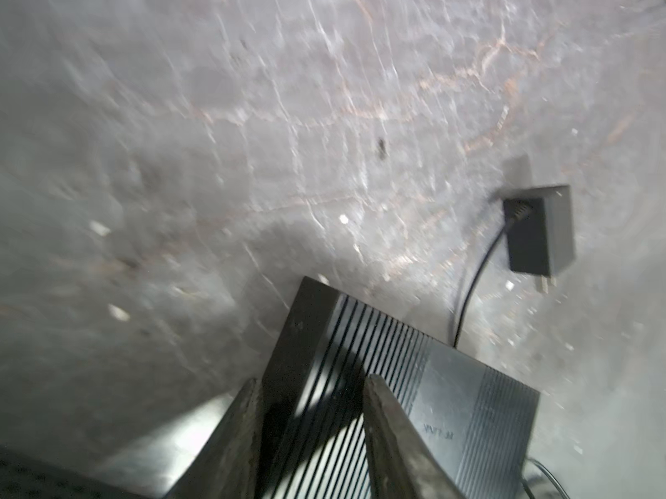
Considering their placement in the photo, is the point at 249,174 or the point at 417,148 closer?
the point at 249,174

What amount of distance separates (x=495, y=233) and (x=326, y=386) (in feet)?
0.522

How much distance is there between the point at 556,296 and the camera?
0.249m

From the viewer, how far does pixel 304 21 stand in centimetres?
10.7

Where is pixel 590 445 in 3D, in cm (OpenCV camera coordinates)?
(26.0, 18.6, 31.3)

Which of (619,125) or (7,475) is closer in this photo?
(7,475)

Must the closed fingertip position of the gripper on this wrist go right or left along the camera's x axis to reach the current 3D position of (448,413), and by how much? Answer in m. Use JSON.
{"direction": "right", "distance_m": 0.054}

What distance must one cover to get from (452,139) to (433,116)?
0.062ft

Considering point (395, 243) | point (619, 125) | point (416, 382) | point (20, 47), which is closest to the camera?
point (20, 47)

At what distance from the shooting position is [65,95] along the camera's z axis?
0.070 metres

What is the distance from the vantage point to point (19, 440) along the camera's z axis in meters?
0.072

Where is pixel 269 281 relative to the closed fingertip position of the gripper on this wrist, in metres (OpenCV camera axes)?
(-0.017, -0.035, 0.012)

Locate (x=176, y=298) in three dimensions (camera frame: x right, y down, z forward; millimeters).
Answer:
(-52, 15, 90)

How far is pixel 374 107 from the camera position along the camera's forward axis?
13.0 cm

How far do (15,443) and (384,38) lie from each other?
18.9 cm

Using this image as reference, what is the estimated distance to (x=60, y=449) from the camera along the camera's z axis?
0.251ft

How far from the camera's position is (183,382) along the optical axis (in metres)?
0.093

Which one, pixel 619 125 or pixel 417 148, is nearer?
pixel 417 148

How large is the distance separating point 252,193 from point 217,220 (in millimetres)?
16

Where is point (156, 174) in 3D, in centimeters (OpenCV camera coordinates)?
(-5.6, -2.2, 8.4)

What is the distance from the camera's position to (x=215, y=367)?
0.099 meters

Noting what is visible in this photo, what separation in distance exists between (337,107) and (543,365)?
0.832 feet

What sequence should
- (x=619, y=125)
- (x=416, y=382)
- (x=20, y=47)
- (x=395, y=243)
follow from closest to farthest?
(x=20, y=47) → (x=416, y=382) → (x=395, y=243) → (x=619, y=125)

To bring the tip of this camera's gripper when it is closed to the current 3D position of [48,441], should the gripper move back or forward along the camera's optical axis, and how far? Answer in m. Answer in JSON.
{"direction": "back", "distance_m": 0.021}

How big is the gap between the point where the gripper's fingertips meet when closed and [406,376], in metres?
0.036

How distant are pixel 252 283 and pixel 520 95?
0.217m

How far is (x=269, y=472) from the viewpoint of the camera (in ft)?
0.264
